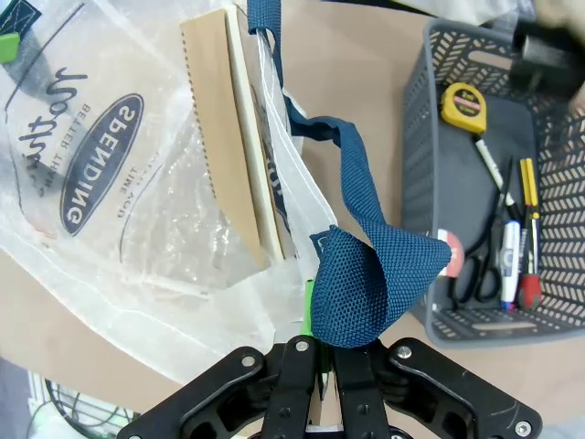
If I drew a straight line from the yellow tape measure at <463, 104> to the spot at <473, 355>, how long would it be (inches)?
12.3 inches
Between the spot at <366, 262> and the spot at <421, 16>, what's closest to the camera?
the spot at <366, 262>
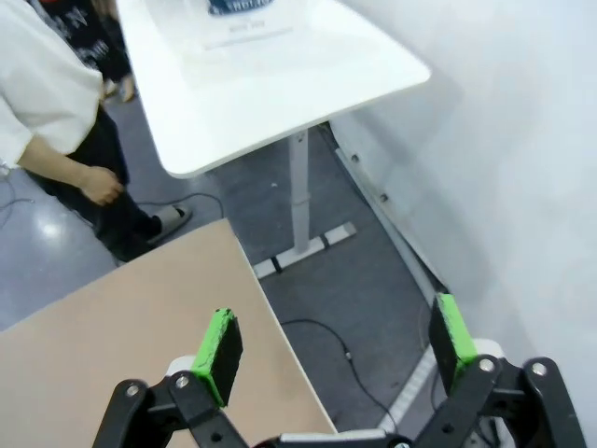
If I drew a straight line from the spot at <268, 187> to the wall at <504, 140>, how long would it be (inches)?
46.0 inches
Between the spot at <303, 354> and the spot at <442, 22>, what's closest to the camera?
the spot at <442, 22>
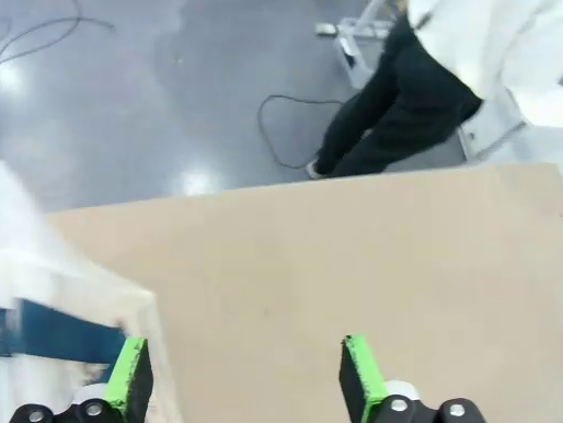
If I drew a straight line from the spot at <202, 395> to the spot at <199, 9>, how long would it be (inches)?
82.0 inches
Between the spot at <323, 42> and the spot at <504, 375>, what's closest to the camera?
the spot at <504, 375>
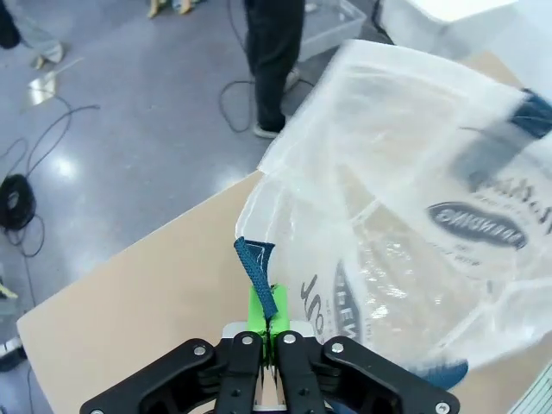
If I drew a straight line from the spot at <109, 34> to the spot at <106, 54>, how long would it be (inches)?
9.9 inches
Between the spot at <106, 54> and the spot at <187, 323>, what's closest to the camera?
the spot at <187, 323>
